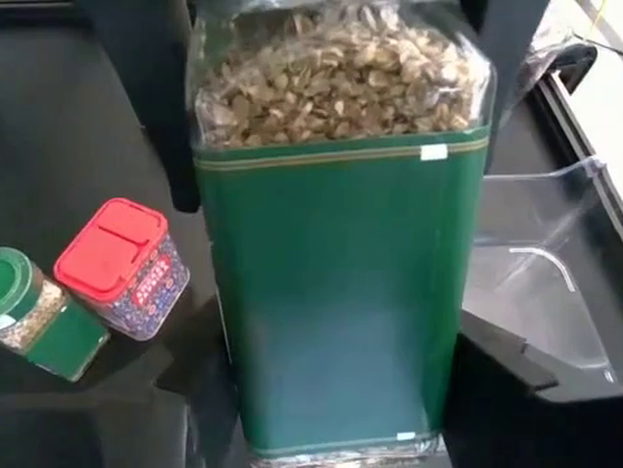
Operator: Is the red-topped container at column 120, row 265 under 12 cm across?
Robot: Yep.
Operator: Determine whether the red-topped container at column 120, row 265 must move left or right to become horizontally centred in the image.
Robot: Right.
